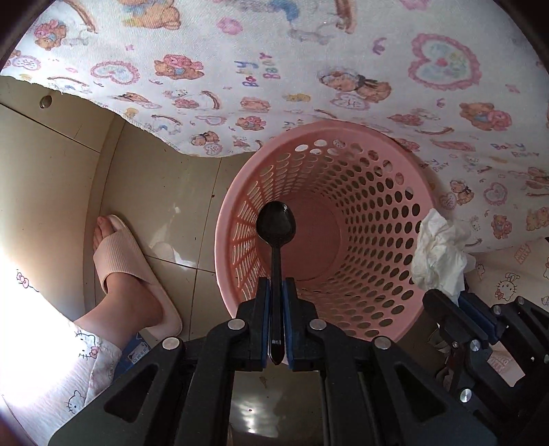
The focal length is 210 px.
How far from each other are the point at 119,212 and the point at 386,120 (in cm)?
46.3

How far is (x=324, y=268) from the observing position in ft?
1.273

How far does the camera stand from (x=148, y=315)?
0.976 feet

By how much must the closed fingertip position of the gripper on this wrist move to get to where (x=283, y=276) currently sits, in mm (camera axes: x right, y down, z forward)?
(20, 53, 254)

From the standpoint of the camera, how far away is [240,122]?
8.18 inches

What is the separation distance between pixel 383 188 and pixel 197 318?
1.305ft

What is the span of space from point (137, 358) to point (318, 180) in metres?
0.482

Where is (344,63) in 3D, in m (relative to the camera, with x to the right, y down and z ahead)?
(0.031, -0.073, 0.067)

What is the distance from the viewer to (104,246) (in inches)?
11.45

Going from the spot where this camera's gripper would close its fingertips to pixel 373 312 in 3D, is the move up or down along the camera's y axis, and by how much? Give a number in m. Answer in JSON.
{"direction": "down", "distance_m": 0.073}

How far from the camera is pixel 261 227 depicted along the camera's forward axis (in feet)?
0.467

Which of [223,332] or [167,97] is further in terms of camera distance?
[167,97]

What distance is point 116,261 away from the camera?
288mm

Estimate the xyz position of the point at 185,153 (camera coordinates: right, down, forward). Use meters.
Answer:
(-0.123, -0.106, 0.264)

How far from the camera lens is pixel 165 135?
0.706 ft

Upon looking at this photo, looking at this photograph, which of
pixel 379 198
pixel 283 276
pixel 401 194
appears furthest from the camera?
pixel 283 276

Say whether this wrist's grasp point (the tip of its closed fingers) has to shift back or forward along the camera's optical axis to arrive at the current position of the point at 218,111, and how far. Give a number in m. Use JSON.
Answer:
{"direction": "forward", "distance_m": 0.035}

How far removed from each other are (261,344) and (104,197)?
46.4 cm

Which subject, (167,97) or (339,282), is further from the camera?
(339,282)

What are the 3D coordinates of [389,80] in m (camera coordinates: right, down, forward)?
(0.054, -0.069, 0.068)

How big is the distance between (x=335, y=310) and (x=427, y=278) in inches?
8.03

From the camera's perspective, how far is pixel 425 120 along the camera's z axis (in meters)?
0.095

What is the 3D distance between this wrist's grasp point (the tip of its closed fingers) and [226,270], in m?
0.048

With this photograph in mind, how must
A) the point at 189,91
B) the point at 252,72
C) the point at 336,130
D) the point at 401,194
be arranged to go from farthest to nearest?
the point at 401,194 → the point at 336,130 → the point at 189,91 → the point at 252,72

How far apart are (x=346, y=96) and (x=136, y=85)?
0.140 meters

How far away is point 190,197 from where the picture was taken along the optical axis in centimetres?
36.9

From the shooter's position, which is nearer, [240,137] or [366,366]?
[366,366]
